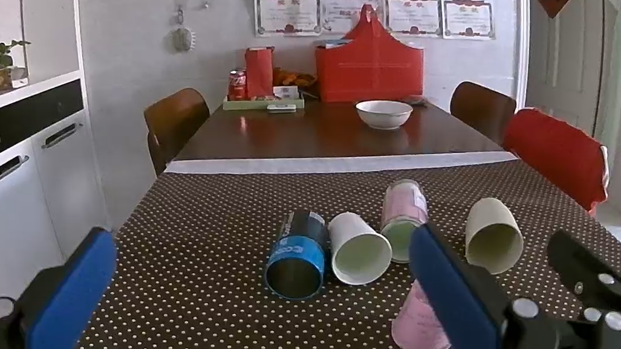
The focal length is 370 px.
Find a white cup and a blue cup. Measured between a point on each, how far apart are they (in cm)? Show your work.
White cup: at (360, 251), depth ≈ 42.8 cm
Blue cup: at (295, 262), depth ≈ 40.4 cm
Gap in the image plane ≈ 8.2 cm
Depth gap = 42.8 - 40.4 = 2.4 cm
Straight-line distance = √(gap in the image plane² + depth gap²) = √(8.2² + 2.4²) = 8.5 cm
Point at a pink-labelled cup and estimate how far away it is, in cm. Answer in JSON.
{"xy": [416, 330], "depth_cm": 29.6}
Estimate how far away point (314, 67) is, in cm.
157.7
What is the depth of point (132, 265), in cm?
46.7
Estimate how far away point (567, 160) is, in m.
0.68
